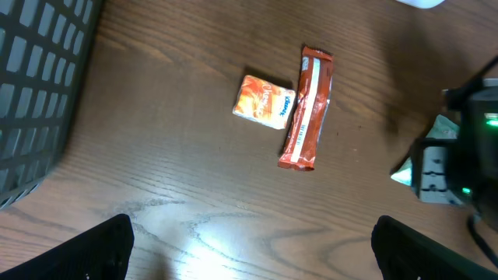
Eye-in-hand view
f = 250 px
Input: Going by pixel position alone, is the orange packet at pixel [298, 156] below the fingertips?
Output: no
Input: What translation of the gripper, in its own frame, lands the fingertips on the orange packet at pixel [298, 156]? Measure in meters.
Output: right: 0.065 m / down: 0.101 m / forward: 0.233 m
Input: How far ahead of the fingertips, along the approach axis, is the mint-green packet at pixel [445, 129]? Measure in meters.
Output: approx. 0.289 m
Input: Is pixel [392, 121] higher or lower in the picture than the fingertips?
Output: higher
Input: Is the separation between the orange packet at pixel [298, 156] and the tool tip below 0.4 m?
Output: yes
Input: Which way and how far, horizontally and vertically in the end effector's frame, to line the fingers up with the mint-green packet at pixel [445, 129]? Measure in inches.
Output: right: 12.0 in / down: 3.3 in
